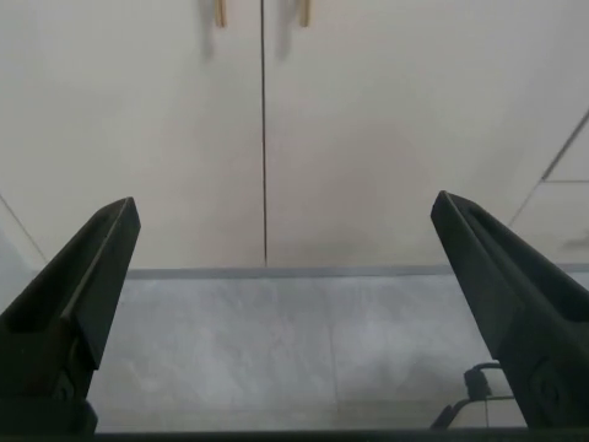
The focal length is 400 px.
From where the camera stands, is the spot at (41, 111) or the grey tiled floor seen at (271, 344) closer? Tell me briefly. I'd say the spot at (41, 111).
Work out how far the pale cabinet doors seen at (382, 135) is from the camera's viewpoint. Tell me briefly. Its depth is about 524 millimetres.
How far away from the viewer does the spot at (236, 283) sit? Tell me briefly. The camera is 815 millimetres from the spot at (236, 283).
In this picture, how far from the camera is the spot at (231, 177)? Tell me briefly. Roughly 554 millimetres.
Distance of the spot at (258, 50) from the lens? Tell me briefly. About 423 millimetres from the camera.
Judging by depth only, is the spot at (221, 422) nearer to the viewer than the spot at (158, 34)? No.
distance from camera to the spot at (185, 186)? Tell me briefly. Estimated at 558 millimetres.
